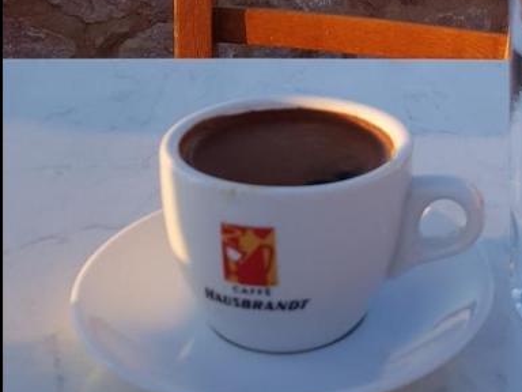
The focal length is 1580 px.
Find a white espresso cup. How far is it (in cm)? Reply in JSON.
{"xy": [295, 219], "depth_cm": 49.5}
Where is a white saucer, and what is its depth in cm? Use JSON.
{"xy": [238, 379], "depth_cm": 49.9}
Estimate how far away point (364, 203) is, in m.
0.505
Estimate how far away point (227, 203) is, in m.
0.498
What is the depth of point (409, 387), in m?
0.509
